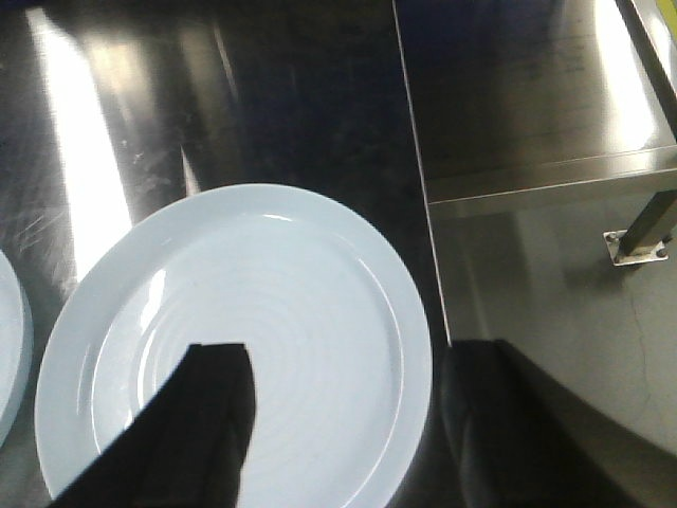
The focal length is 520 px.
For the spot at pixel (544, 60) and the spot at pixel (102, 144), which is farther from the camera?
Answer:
The spot at pixel (544, 60)
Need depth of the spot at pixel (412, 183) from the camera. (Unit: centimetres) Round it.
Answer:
Around 29 centimetres
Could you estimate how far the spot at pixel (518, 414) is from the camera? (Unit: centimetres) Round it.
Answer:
Around 9 centimetres
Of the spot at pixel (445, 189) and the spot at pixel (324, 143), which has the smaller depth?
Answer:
The spot at pixel (324, 143)
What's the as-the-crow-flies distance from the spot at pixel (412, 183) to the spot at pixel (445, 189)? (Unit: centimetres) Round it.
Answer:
Around 48 centimetres
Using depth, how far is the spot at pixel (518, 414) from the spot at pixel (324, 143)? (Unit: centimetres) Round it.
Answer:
Around 25 centimetres
